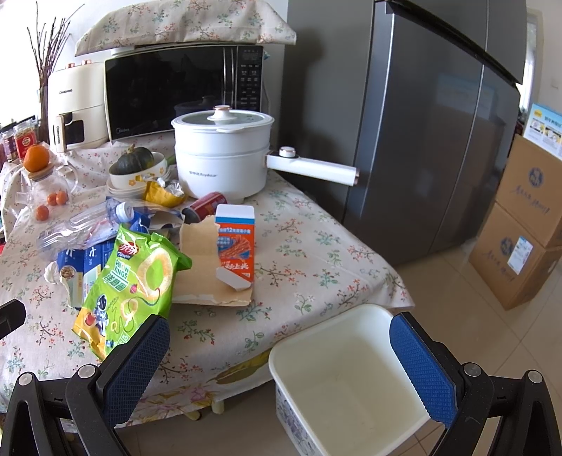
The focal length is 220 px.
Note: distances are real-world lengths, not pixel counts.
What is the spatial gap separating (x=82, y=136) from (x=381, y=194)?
967 millimetres

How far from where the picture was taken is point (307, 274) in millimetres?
381

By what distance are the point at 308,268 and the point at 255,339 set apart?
146 mm

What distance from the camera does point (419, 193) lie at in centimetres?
68.9

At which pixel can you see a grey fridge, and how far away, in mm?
(422, 133), 557 mm

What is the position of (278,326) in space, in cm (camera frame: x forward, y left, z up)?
(31.7, 0.2, -12.7)

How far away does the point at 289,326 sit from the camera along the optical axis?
32.7cm

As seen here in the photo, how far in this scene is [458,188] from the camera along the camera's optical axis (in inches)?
30.60

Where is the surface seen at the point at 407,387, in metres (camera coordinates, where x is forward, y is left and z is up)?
(0.331, -0.234, -0.279)

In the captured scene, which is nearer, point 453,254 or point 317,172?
point 317,172

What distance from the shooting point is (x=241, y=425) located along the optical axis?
42.8cm

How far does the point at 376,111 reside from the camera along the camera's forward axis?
0.489 metres

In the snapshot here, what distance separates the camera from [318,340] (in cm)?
36.8

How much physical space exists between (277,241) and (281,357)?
0.207 meters

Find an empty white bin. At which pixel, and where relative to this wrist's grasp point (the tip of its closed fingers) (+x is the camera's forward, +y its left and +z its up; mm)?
(348, 379), offset (337, -155, -296)

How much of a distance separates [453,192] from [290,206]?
725mm

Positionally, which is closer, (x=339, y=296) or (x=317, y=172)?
(x=339, y=296)

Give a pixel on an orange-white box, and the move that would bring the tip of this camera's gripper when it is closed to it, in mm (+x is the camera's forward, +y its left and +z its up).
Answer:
(235, 242), offset (266, 74, 23)

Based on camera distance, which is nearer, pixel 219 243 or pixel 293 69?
pixel 219 243

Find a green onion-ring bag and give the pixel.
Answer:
[130,284]

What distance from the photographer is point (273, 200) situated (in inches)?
22.30
